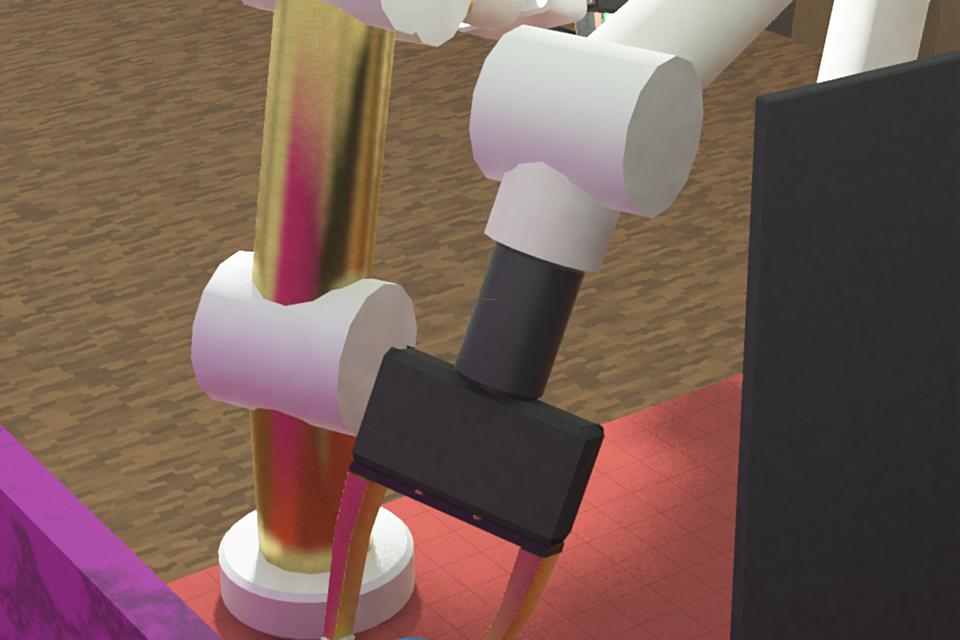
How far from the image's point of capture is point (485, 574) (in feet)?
4.671

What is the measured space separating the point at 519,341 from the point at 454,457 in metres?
0.071

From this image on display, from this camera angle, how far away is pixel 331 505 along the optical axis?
4.409 feet

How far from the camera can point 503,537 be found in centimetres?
111.0

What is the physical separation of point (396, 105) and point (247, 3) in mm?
2903

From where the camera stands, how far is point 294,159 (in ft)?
4.170

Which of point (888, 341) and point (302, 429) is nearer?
point (888, 341)

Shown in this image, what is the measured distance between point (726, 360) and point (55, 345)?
3.307 feet

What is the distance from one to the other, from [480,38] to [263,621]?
3257 mm

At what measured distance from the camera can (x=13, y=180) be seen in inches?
152.48

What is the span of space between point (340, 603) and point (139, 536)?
171.3cm

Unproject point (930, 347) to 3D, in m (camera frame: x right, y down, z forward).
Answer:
(0.200, 0.012, 0.971)

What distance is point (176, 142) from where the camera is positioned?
4.025 meters

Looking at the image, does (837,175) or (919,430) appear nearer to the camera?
(837,175)

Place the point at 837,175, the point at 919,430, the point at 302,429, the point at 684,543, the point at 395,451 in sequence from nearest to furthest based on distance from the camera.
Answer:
the point at 837,175 → the point at 919,430 → the point at 395,451 → the point at 302,429 → the point at 684,543

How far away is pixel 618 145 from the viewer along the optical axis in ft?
3.432

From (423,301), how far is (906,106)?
252.7 cm

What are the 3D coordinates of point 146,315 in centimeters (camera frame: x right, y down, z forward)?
(-51.7, -0.7, 338.6)

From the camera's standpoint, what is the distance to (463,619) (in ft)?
4.522

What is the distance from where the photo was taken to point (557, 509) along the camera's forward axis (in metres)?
1.095

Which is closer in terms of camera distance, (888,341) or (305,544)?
(888,341)

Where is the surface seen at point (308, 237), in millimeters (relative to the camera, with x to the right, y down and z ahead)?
(-100, -48, 1279)

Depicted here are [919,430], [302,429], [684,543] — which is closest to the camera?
[919,430]
